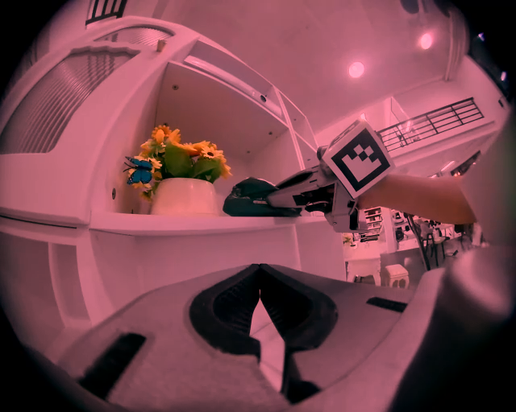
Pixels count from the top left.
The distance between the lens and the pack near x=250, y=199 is 240 mm.
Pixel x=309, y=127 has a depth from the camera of 614 mm.
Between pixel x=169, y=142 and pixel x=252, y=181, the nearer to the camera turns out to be pixel x=169, y=142.
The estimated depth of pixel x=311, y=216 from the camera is 313 mm.
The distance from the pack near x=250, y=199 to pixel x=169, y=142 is 175 mm.
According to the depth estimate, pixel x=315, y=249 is 579 mm from the camera.
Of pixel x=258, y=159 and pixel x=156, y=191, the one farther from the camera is pixel x=258, y=159.
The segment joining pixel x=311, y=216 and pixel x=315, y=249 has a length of 363 mm.
